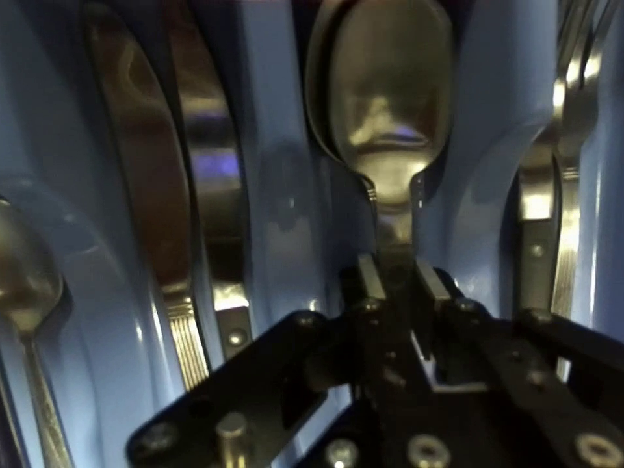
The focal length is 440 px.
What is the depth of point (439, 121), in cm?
14.0
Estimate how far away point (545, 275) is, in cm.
16.9
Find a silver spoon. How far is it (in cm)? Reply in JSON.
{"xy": [392, 91], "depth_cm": 13.4}
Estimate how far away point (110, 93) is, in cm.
14.0
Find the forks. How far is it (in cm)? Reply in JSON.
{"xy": [576, 130], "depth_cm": 16.0}
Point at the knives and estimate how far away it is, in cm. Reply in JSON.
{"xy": [151, 169], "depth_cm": 14.6}
